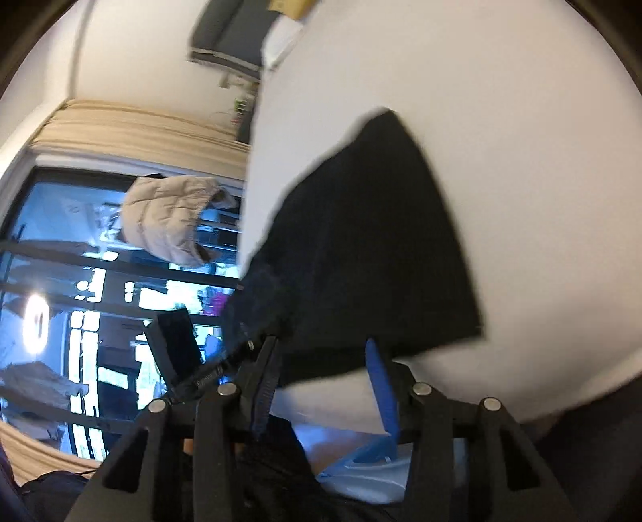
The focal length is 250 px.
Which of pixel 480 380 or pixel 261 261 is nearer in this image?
pixel 480 380

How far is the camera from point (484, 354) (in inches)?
4.40

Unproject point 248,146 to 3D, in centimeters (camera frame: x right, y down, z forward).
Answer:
(-54.6, -97.8, 160.8)

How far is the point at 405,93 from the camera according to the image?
0.186 metres

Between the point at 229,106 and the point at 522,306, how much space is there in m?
2.252

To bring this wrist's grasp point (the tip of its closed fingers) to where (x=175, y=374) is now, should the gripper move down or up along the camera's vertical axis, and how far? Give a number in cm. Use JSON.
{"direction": "down", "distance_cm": 5.6}

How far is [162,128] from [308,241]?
6.196ft

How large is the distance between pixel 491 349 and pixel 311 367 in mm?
176

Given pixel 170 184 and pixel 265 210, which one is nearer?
pixel 265 210

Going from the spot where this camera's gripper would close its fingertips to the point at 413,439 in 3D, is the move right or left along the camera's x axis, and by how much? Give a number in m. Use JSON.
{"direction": "right", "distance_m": 0.029}

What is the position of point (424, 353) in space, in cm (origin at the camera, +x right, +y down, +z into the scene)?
(6.7, 5.0, 14.6)

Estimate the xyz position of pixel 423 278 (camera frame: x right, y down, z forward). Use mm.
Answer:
(67, 1, 153)

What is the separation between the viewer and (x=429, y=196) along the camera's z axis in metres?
0.155

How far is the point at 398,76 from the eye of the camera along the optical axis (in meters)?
0.196

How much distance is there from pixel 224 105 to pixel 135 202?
3.921 ft

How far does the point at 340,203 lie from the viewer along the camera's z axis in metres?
0.227

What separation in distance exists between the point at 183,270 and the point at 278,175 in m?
1.234

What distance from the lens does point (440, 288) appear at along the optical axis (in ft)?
0.468

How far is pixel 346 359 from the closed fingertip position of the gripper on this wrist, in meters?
0.081

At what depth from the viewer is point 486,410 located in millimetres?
63

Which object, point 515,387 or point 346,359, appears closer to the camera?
point 515,387

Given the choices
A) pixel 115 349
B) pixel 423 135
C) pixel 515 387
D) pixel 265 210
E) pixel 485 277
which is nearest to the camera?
pixel 515 387

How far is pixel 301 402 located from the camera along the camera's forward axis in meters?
0.255

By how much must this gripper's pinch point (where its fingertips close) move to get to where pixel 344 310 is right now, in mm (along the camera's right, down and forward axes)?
(18, -8, 78)

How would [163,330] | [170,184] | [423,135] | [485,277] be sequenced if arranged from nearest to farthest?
[485,277] → [423,135] → [163,330] → [170,184]

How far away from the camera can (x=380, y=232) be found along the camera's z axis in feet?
0.611

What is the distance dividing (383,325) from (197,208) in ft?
4.103
